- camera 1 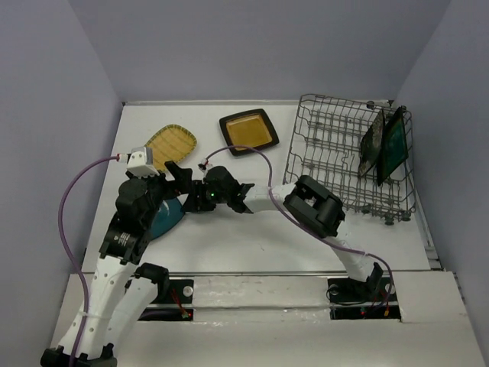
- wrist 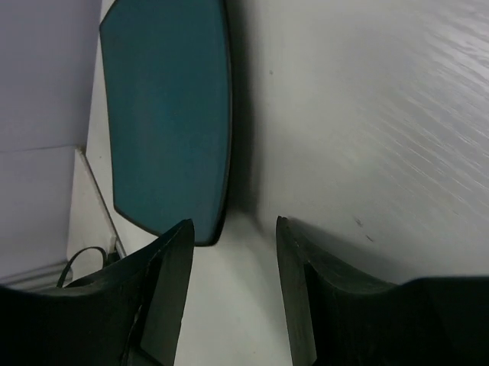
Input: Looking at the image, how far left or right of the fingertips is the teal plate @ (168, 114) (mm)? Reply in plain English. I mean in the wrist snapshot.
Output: With respect to the gripper tips, the lateral displacement of the teal plate @ (168, 114) is 46 millimeters left.
